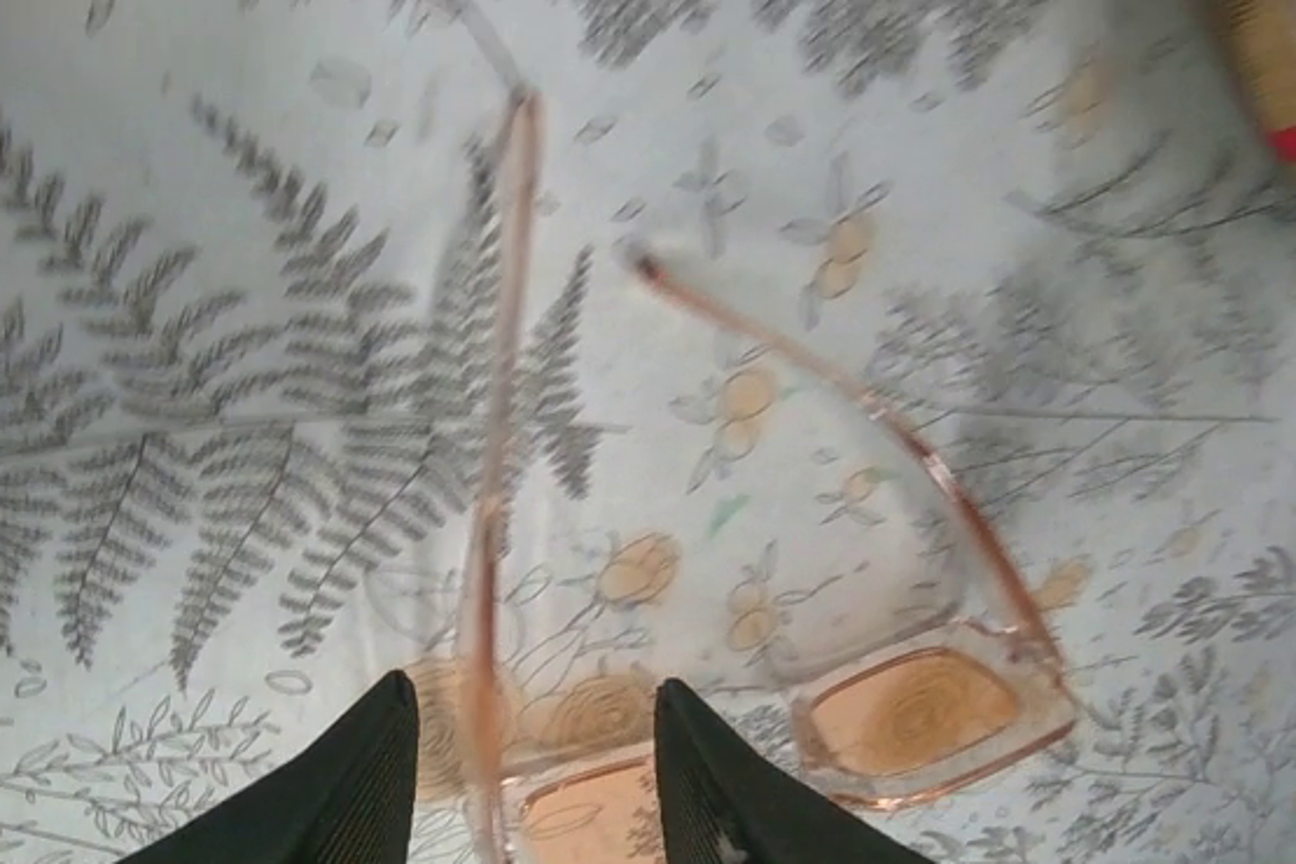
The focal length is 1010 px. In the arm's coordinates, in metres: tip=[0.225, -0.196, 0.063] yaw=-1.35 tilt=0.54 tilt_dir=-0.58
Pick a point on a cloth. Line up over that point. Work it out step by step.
Cloth: pixel (8, 552)
Going straight down, the gripper lands at: (424, 533)
Offset right in the picture ≈ -0.073 m
Offset up in the picture ≈ 0.010 m
Picture right, in the arm's axes = (cos(yaw), sin(yaw)) = (cos(-1.35), sin(-1.35)) = (0.219, -0.976)
Picture up, in the arm's axes = (-sin(yaw), cos(yaw)) = (0.976, 0.219)
Move = offset right * picture right + offset up * picture up = -0.073 * (0.219, -0.976) + 0.010 * (0.976, 0.219) = (-0.006, 0.073) m
Goal = tip + move = (0.225, -0.196) + (-0.006, 0.073) = (0.219, -0.123) m
Length of the move = sqrt((-0.006)^2 + 0.073^2) = 0.073 m
Lined up already (within 0.02 m)? 0.073 >= 0.02, so no
